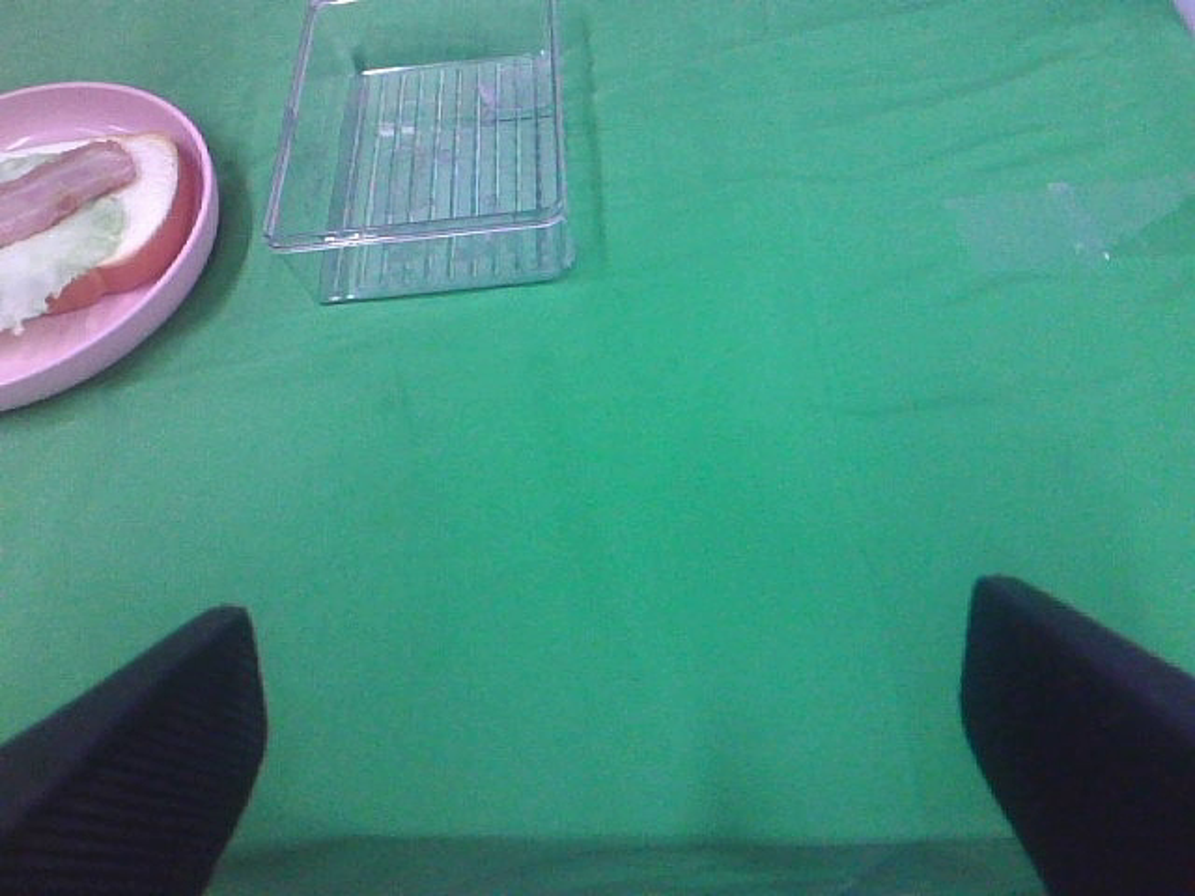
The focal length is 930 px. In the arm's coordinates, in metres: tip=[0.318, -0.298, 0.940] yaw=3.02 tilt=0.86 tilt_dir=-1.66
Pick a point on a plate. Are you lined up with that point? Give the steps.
Plate: at (60, 350)
Going straight down, the gripper lands at: (603, 818)
Error right in the picture ≈ -0.244 m
Error up in the picture ≈ 0.199 m
Picture right, in the arm's axes = (cos(yaw), sin(yaw)) = (cos(3.02), sin(3.02)) = (-0.993, 0.121)
Picture up, in the arm's axes = (-sin(yaw), cos(yaw)) = (-0.121, -0.993)
Move = error right · picture right + error up · picture up = -0.244 · (-0.993, 0.121) + 0.199 · (-0.121, -0.993) = (0.218, -0.227) m
Goal = tip + move = (0.318, -0.298) + (0.218, -0.227) = (0.536, -0.525) m
Length of the move = √(0.218² + (-0.227)²) = 0.315 m
Lined up (within 0.02 m)? 0.315 ≥ 0.02, so no
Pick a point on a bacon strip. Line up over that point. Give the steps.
Bacon strip: at (51, 191)
Going straight down, the gripper lands at: (603, 818)
Error right in the picture ≈ -0.259 m
Error up in the picture ≈ 0.277 m
Picture right, in the arm's axes = (cos(yaw), sin(yaw)) = (cos(3.02), sin(3.02)) = (-0.993, 0.121)
Picture up, in the arm's axes = (-sin(yaw), cos(yaw)) = (-0.121, -0.993)
Move = error right · picture right + error up · picture up = -0.259 · (-0.993, 0.121) + 0.277 · (-0.121, -0.993) = (0.224, -0.306) m
Goal = tip + move = (0.318, -0.298) + (0.224, -0.306) = (0.542, -0.604) m
Length of the move = √(0.224² + (-0.306)²) = 0.379 m
Lined up before the move (within 0.02 m)? 0.379 ≥ 0.02, so no
